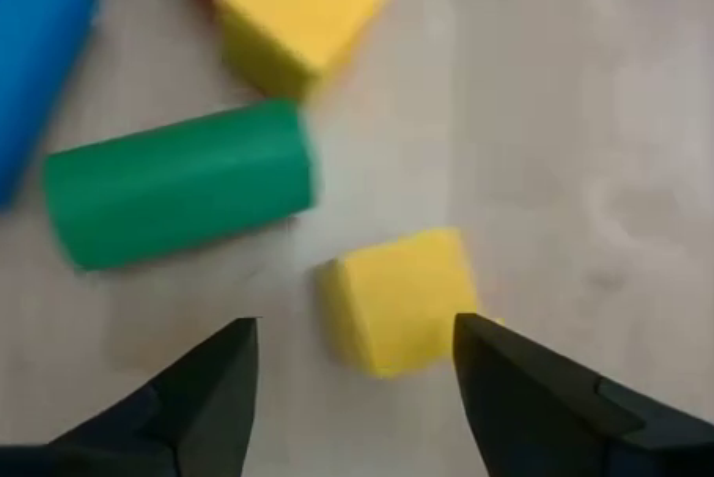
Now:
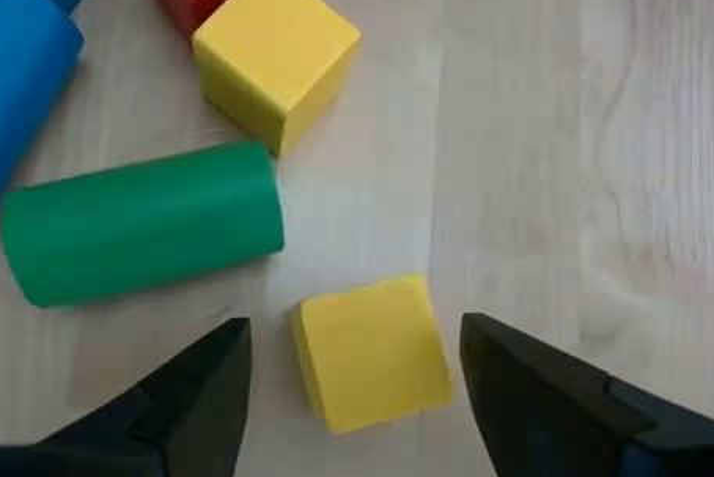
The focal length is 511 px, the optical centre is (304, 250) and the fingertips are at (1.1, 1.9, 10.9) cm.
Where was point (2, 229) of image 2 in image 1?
[43, 194]
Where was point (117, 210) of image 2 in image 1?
[155, 172]
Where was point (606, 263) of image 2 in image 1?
[614, 212]
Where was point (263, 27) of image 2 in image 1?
out of view
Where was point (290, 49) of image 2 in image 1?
[317, 6]
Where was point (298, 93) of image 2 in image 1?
[328, 50]
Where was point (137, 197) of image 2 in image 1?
[174, 159]
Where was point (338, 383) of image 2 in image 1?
[370, 334]
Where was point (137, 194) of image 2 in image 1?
[174, 156]
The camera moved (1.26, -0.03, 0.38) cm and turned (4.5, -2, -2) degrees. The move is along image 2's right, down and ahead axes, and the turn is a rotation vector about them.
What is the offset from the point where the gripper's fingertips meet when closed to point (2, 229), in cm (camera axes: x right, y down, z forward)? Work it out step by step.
Same point in image 1: (43, 194)
Lens distortion: small
Without the rotation = (43, 194) rotated by (-4.5, 2, 2) degrees = (68, 226)
Parallax in x = 68 - 2 = 66 px
Pixels from centre = 68 - 304 = -236 px
Depth = (focal length · move right - pixels from centre · move ahead) / parallax = (511 · 1.26 - (-236) · 0.38) / 66 = (643.86 - (-89.68)) / 66 = 733.54 / 66 = 11.1 cm
Right of the camera = (x - centre x) · depth / focal length = (2 - 304) · 11.1 / 511 = -6.6 cm
Down from the camera = (y - centre y) · depth / focal length = (229 - 250) · 11.1 / 511 = -0.5 cm
From the fingertips = (right, down, depth) - fingertips = (-6.6, -0.5, 11.1) - (1.1, 1.9, 10.9) = (-7.7, -2.4, 0.2) cm
Between the fingers? no
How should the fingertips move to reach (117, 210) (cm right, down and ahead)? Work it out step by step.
Same point in image 1: (155, 172)
Lens distortion: small
Without the rotation = (155, 172) rotated by (-4.5, 2, 2) degrees = (177, 208)
Parallax in x = 177 - 117 = 60 px
Pixels from centre = 177 - 304 = -127 px
Depth = (focal length · move right - pixels from centre · move ahead) / parallax = (511 · 1.26 - (-127) · 0.38) / 60 = (643.86 - (-48.26)) / 60 = 692.12 / 60 = 11.5 cm
Right of the camera = (x - centre x) · depth / focal length = (117 - 304) · 11.5 / 511 = -4.2 cm
Down from the camera = (y - centre y) · depth / focal length = (210 - 250) · 11.5 / 511 = -0.9 cm
From the fingertips = (right, down, depth) - fingertips = (-4.2, -0.9, 11.5) - (1.1, 1.9, 10.9) = (-5.3, -2.8, 0.6) cm
Between the fingers? no
